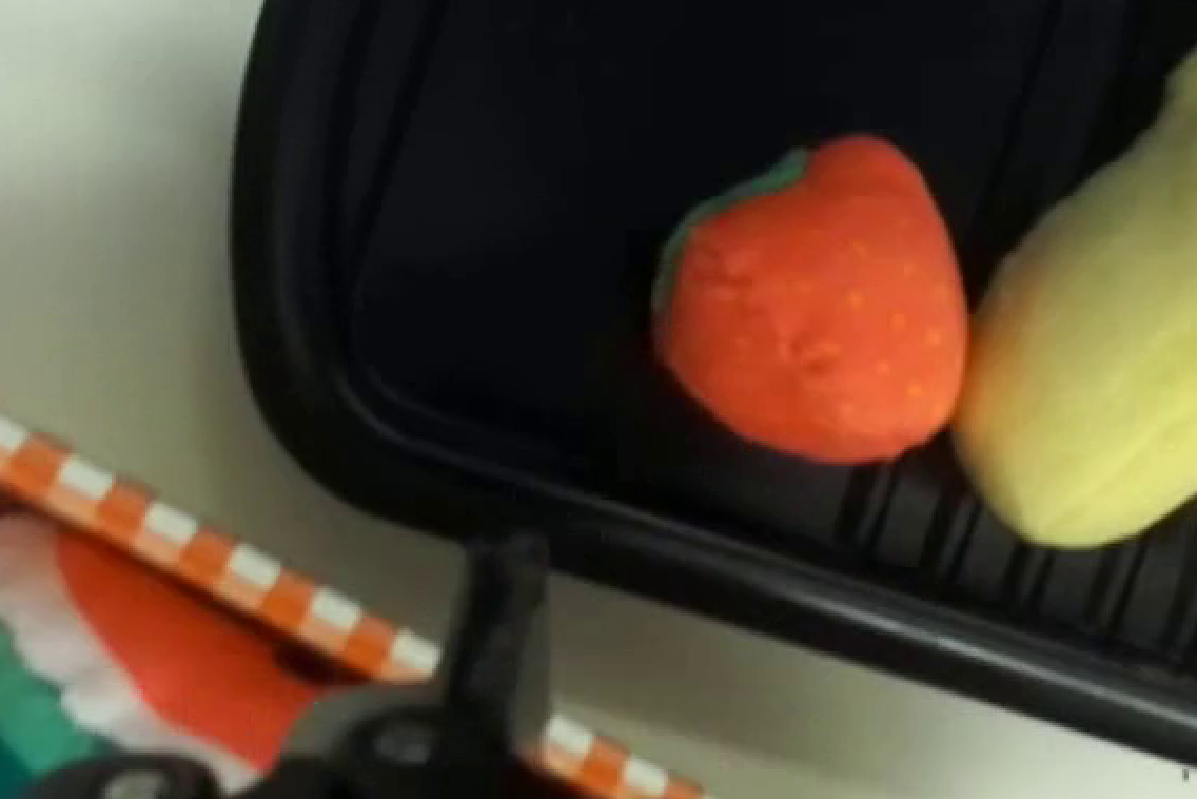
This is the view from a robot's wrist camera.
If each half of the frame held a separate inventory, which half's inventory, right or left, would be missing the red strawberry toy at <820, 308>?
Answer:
left
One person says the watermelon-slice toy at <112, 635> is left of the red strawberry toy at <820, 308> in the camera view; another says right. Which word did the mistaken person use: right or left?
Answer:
right
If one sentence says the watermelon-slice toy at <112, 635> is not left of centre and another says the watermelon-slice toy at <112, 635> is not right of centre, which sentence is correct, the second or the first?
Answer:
the second
